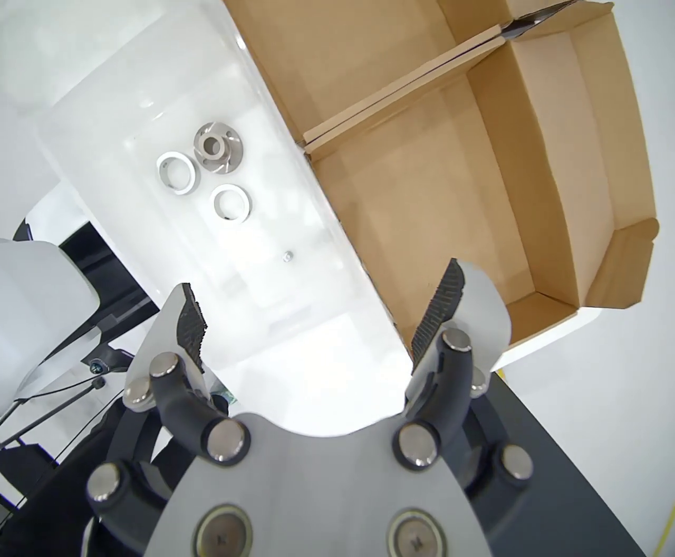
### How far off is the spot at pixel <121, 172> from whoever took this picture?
approximately 307 millimeters

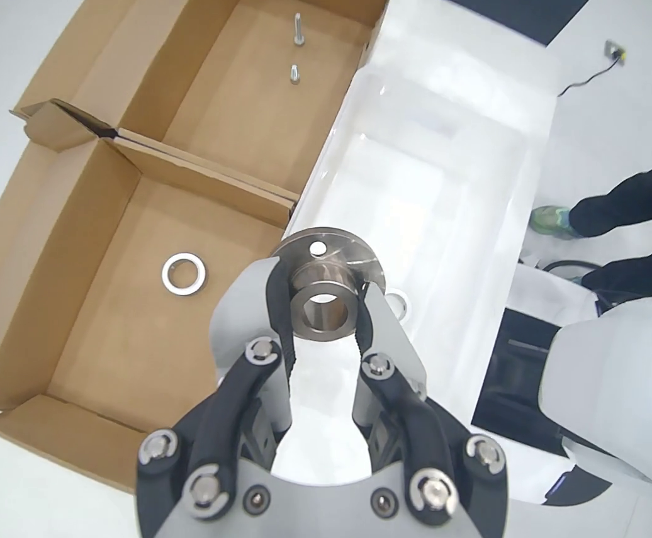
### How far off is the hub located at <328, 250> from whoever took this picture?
approximately 135 millimeters

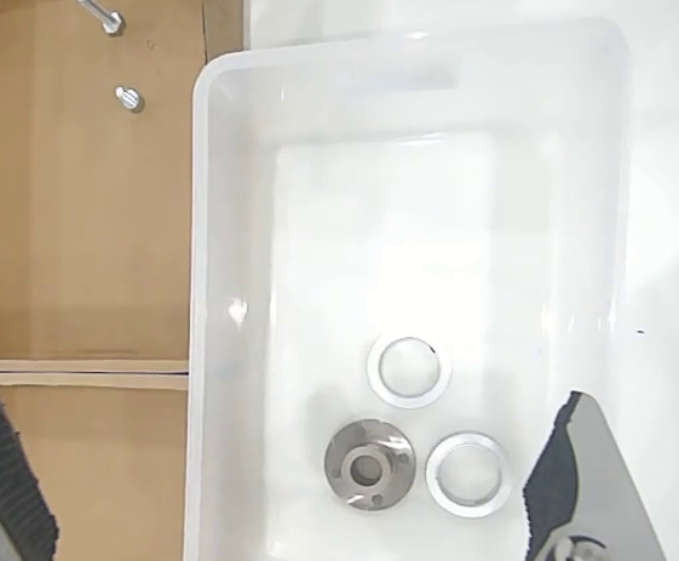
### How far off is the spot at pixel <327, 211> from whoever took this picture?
approximately 380 millimeters

